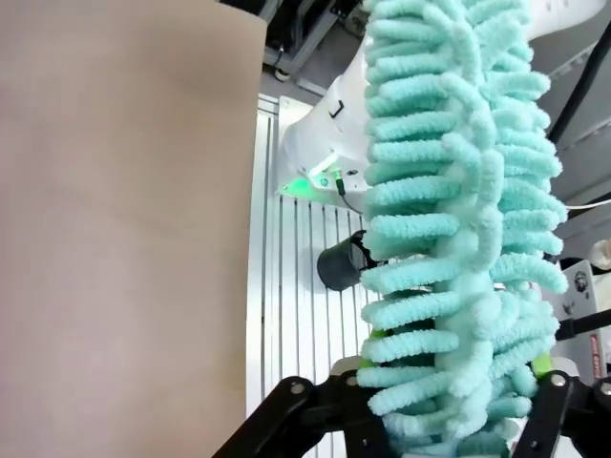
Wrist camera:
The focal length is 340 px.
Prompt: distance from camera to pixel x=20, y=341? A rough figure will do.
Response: Roughly 16 cm

